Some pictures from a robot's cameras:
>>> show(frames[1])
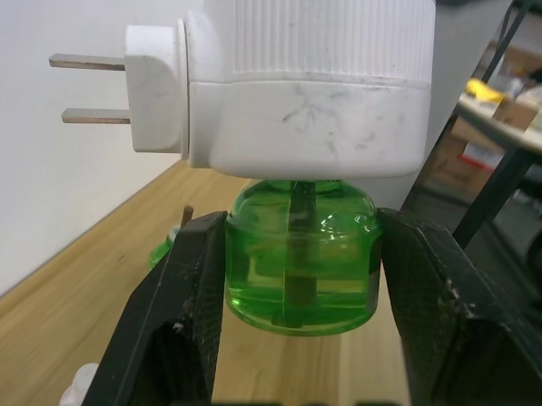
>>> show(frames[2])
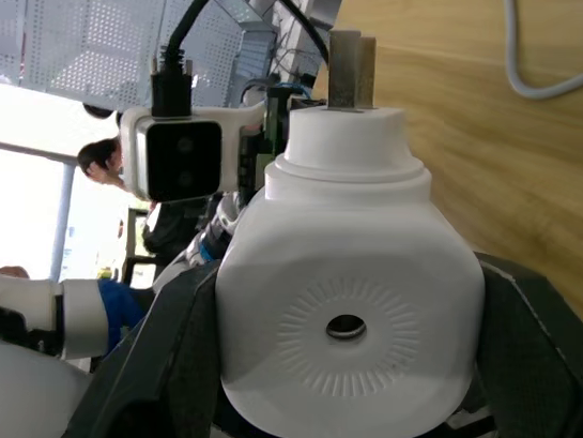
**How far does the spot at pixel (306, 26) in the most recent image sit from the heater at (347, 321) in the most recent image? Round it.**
approx. 22 centimeters

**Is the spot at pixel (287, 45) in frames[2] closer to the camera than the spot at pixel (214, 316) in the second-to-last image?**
no

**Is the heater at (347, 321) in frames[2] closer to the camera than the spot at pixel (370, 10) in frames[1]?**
no

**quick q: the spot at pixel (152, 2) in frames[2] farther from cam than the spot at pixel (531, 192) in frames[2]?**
yes

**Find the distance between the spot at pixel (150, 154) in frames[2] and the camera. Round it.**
approx. 20 centimeters

